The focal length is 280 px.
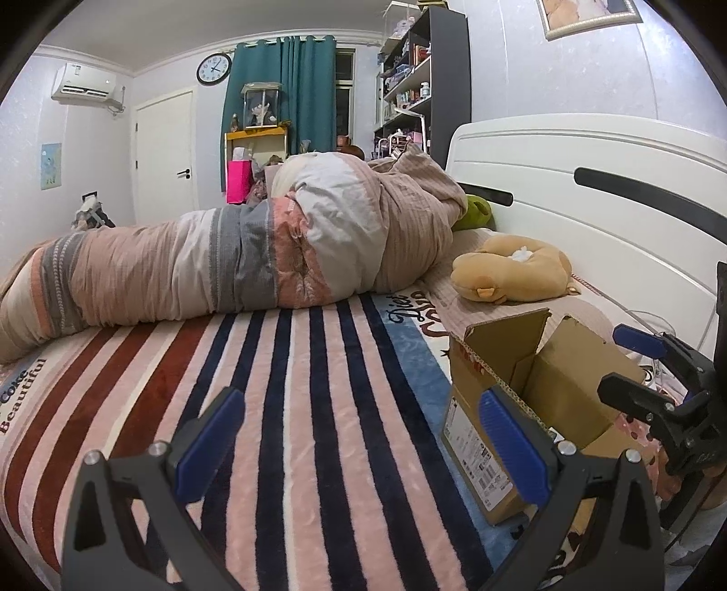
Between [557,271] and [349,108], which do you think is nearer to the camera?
[557,271]

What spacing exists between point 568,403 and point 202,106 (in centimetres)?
350.8

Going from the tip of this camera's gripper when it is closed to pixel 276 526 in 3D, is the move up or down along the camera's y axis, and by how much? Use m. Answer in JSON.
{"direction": "down", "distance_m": 0.196}

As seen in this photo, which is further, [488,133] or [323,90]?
[323,90]

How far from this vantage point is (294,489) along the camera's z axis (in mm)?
263

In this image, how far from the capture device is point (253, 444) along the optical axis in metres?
0.313

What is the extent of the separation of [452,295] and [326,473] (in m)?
0.470

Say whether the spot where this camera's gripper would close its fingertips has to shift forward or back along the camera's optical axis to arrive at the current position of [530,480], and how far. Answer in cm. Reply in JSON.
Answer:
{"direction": "back", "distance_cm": 6.8}

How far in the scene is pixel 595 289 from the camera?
540mm

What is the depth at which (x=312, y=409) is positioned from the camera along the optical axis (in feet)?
1.255

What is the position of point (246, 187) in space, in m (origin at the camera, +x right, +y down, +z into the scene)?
(-1.092, -1.129, 2.296)

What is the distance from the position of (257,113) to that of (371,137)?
1.223 metres

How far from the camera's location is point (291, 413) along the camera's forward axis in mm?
372

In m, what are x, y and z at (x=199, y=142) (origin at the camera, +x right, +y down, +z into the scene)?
(-1.762, -1.785, 2.228)

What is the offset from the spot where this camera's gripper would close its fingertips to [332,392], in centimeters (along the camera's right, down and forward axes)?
(-4.7, 9.6, 28.7)

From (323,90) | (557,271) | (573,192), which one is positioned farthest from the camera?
(323,90)

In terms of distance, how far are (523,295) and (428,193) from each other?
1.122ft

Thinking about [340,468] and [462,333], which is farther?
[462,333]

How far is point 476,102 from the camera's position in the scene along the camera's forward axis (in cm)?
114.7

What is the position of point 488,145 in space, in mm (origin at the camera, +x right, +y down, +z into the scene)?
(540, -696, 958)

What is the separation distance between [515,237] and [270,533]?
2.631 feet

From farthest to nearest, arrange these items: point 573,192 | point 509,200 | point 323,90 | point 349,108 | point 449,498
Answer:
point 349,108 → point 323,90 → point 509,200 → point 573,192 → point 449,498

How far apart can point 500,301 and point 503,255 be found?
19.9 cm

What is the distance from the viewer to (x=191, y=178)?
7.874 feet

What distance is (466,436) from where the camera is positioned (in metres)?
0.260

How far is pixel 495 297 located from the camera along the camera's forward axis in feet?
1.629

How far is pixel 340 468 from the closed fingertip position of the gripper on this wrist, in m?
0.230
